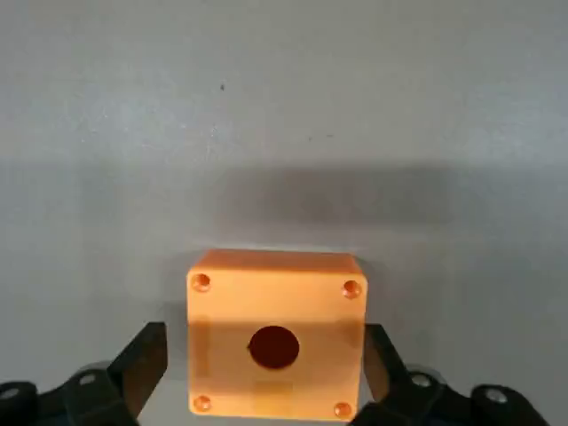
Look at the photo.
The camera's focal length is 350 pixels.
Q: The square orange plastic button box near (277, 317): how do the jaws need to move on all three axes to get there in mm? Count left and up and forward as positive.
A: (-5, +9, -7)
